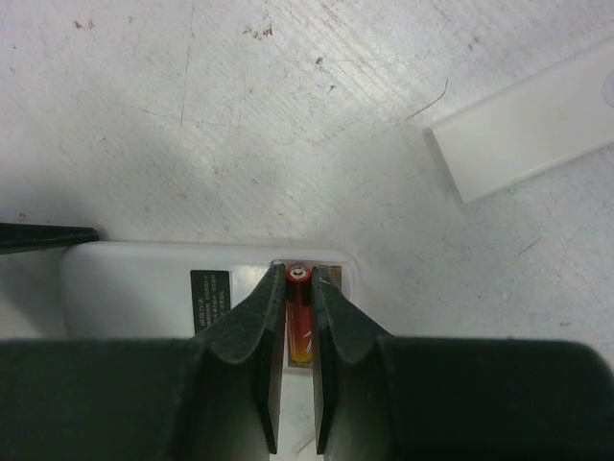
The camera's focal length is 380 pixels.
Q1. Looking at this photo, what's the depth of the spot at pixel <452, 273>, in cm?
A1. 15.5

Q2. How far from the camera would you say the spot at pixel <120, 157> is, in cm?
A2. 17.1

Q3. For this image, determine the depth of the spot at pixel <415, 434>. Measure in cm.
A3. 2.9

Q4. Tell me the distance from the camera to the spot at pixel <448, 43>. Measure in cm.
A4. 13.7

Q5. Are the camera and the spot at pixel <290, 148> more than 24 centimeters apart? Write 1 for yes and 0 for no.
A5. 0

